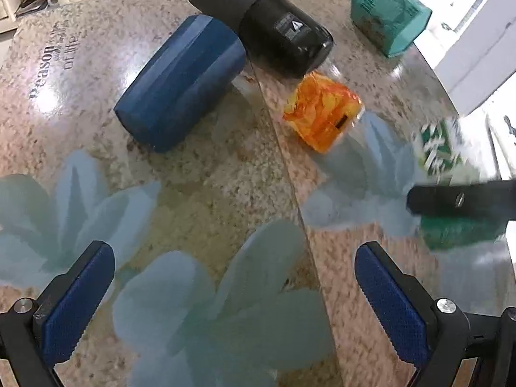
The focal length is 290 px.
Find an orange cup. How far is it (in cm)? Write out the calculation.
Pixel: (323, 117)
Endpoints: (296, 87), (343, 131)
Size in the image = √((343 − 296)² + (131 − 87)²) = 64 px
Physical size ≈ 5.4 cm
Depth = focal length × physical size ÷ size in the image = 290 × 5.4 ÷ 64 = 24.5 cm
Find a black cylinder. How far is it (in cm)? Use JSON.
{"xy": [259, 14], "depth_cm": 26.7}
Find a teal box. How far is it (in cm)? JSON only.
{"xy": [388, 14], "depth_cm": 31.2}
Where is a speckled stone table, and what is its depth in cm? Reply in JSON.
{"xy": [198, 178], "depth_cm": 24.7}
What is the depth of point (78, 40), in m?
0.30
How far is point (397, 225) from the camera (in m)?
0.26
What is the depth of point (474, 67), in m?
0.52
